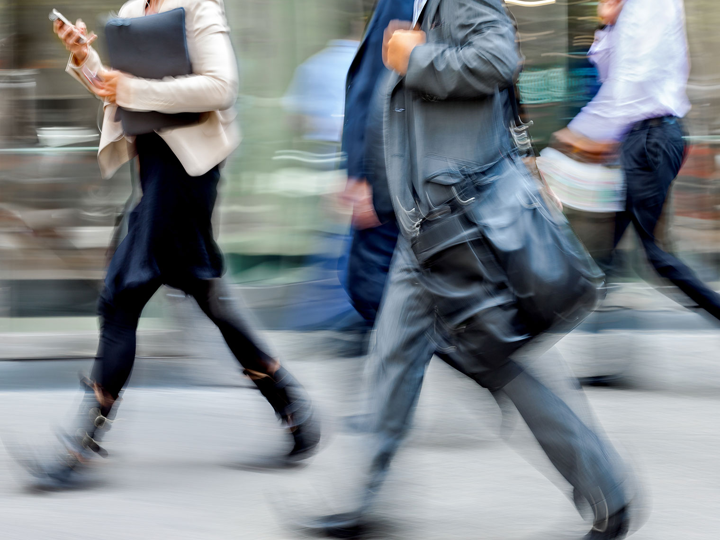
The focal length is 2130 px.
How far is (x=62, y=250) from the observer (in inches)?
498

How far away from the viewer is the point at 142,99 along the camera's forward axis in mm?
6679

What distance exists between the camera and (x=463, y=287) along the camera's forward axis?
5.43m

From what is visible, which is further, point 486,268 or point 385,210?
point 385,210

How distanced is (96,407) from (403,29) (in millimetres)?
1625

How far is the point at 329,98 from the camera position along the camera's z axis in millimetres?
10241

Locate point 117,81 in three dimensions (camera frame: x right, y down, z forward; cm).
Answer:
(-77, -60, 674)

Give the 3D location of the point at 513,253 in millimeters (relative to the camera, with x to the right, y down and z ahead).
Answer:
(379, -40, 5266)

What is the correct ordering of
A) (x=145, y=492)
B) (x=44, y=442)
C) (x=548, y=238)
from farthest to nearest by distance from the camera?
(x=44, y=442)
(x=145, y=492)
(x=548, y=238)

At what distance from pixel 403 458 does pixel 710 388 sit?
265 centimetres

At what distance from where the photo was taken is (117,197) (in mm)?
12978

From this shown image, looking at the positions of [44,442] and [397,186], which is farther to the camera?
[44,442]

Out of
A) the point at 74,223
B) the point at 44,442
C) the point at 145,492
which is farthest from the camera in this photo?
the point at 74,223

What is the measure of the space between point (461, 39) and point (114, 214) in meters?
7.64

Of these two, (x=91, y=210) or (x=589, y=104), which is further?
(x=91, y=210)

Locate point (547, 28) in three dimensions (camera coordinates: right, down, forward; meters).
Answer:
(1.18, -1.52, 13.39)

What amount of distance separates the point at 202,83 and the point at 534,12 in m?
6.90

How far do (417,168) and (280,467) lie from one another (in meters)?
2.12

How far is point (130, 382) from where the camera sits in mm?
10357

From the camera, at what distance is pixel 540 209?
539cm

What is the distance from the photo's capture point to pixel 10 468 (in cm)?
756

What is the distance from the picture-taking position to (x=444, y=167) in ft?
18.1

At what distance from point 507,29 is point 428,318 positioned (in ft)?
2.67
